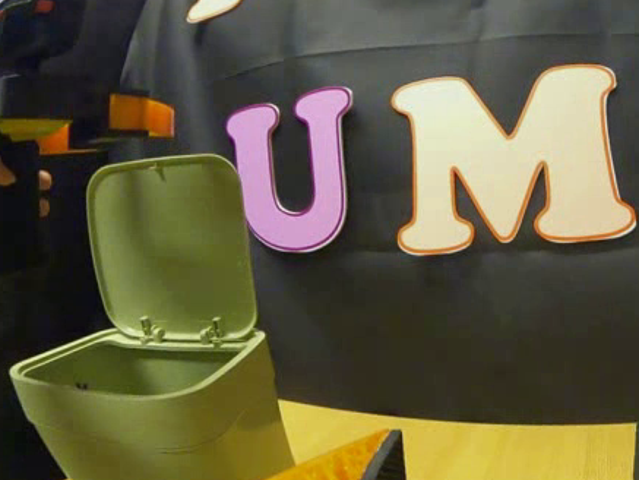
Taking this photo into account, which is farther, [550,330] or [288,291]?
[288,291]

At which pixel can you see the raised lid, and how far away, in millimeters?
(168,246), 499 millimeters

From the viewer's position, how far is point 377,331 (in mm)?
800

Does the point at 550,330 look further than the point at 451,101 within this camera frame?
No

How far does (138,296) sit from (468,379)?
1.760ft

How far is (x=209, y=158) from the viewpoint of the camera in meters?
0.47

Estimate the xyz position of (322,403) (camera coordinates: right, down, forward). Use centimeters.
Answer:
(-1.7, 35.5, 87.7)

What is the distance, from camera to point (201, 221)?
0.49m

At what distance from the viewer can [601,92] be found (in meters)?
0.58

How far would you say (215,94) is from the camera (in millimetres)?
963

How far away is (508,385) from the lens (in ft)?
2.27

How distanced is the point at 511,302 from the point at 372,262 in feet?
0.81

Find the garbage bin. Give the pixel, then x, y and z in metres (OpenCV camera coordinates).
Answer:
(160, 422), at (-0.119, 0.130, 0.280)

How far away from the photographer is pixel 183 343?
0.51 m

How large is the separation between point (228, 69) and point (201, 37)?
0.16m

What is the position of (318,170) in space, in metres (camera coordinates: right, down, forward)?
(-0.006, -0.138, 0.832)

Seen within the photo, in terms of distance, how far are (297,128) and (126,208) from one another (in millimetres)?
443

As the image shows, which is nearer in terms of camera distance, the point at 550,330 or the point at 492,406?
the point at 550,330

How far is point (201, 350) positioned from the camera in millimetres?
495
